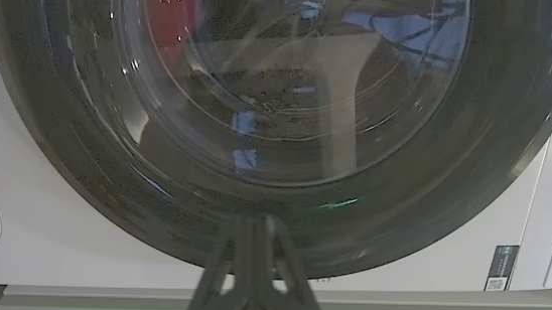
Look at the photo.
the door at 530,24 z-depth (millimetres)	397
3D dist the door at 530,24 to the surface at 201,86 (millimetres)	287
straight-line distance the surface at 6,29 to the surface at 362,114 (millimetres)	316
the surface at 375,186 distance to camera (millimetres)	485
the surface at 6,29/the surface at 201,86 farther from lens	surface at 201,86
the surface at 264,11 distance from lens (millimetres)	444
